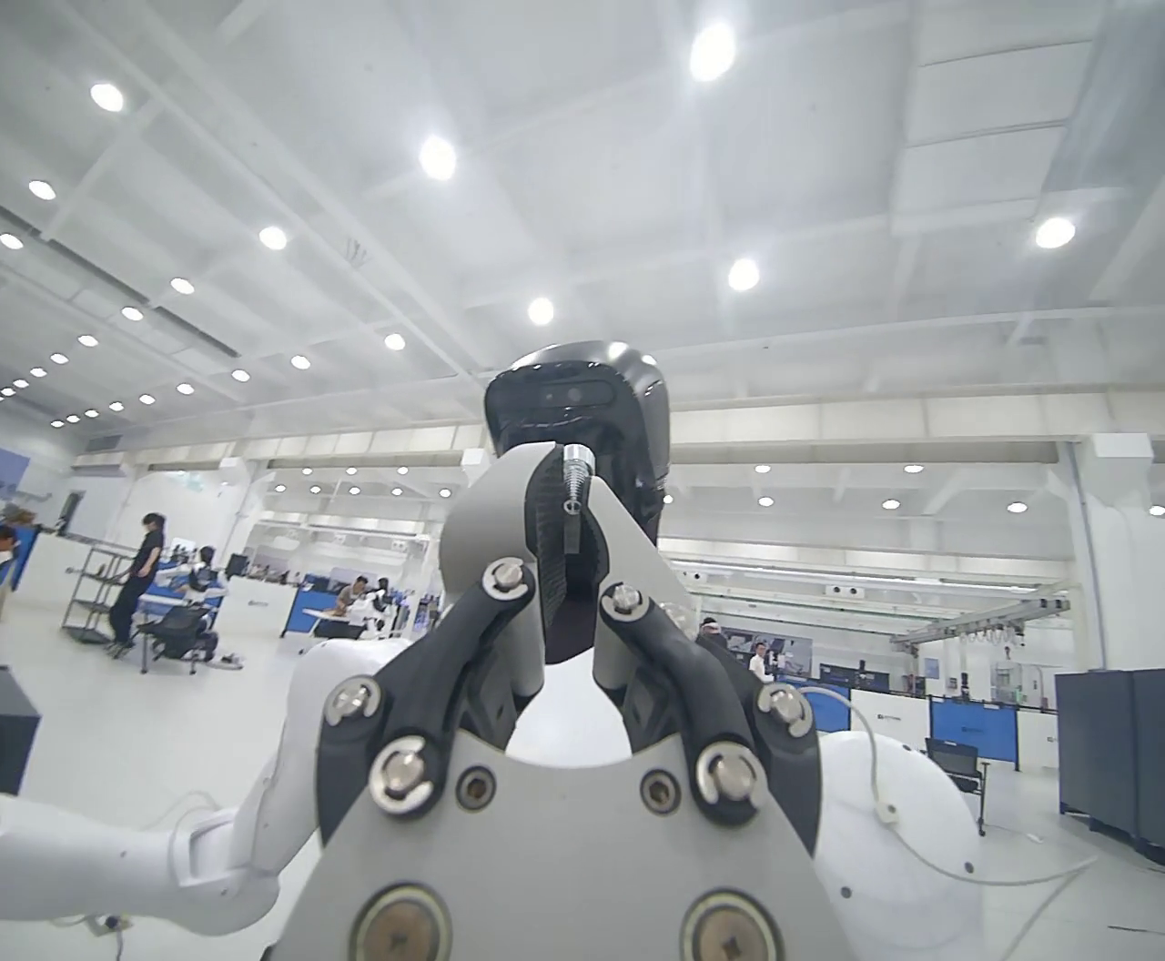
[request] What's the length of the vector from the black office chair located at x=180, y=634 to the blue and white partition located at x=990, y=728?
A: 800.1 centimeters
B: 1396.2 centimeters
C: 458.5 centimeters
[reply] A
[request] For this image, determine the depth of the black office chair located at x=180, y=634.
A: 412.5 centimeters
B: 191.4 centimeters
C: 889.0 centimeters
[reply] A
